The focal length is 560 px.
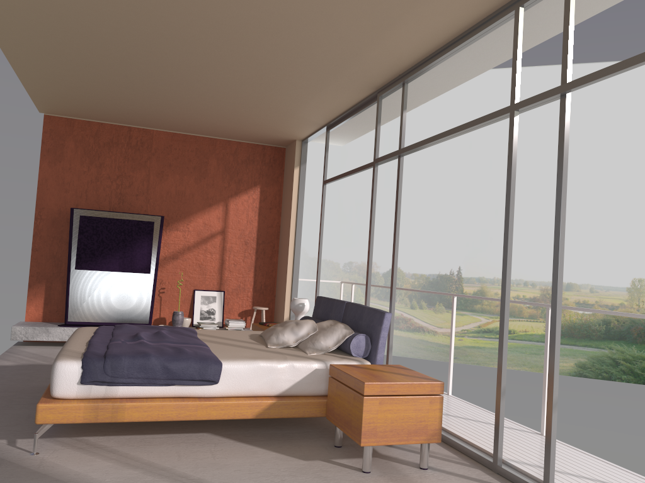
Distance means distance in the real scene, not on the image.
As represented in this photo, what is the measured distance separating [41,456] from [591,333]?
73.6ft

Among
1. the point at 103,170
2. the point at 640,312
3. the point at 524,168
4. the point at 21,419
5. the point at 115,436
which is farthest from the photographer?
the point at 524,168

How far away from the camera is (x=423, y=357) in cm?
2421

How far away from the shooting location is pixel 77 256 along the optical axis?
7458mm

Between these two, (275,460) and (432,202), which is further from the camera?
(432,202)

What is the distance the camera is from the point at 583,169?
22537 millimetres

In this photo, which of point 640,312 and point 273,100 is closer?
point 273,100

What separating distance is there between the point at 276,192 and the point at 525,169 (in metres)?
17.3

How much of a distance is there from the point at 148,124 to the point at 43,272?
2.52 m

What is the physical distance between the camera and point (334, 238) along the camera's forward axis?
85.3 feet

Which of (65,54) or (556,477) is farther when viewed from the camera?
(65,54)

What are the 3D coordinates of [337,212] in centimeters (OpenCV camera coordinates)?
(69, -137, 2605)

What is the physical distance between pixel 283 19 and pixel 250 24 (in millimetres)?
300

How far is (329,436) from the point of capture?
416cm

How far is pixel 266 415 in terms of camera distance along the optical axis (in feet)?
12.7

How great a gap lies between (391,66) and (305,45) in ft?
2.82

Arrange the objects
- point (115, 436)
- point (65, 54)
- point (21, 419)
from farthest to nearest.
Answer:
point (65, 54) → point (21, 419) → point (115, 436)

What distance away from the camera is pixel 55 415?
11.3 feet

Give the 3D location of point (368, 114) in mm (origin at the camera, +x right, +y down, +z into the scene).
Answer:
(564, -1546, 6804)

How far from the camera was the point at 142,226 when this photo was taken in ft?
25.5

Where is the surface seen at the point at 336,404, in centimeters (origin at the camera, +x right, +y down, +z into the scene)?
(10, 112, 382)

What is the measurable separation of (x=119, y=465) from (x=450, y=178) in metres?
22.5

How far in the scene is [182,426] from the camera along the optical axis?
4.19 meters
